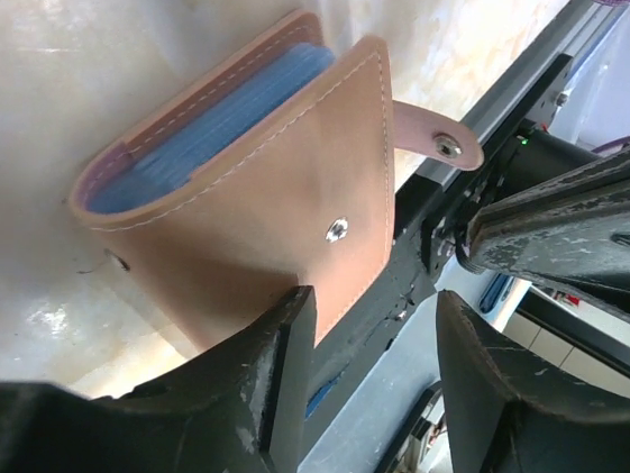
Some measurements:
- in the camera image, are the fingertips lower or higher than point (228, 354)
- higher
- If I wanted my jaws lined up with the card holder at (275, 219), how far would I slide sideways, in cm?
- left 2.3 cm
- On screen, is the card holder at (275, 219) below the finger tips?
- no
